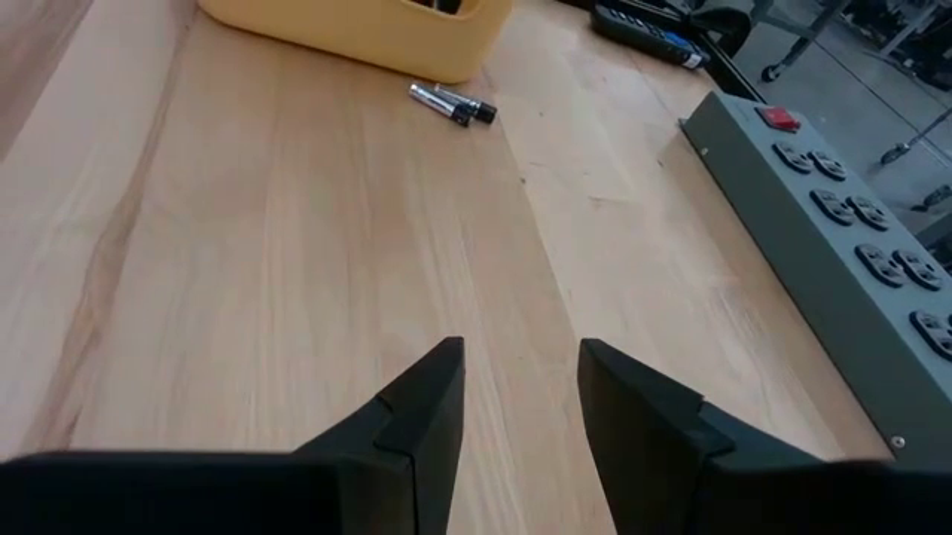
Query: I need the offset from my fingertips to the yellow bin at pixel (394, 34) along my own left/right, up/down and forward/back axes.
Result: 62 mm to the left, 87 mm up and 225 mm forward, gripper frame.
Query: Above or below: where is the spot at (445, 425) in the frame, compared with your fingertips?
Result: In the frame, the spot at (445, 425) is below the fingertips.
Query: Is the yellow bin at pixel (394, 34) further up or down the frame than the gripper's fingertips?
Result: The yellow bin at pixel (394, 34) is further up in the frame.
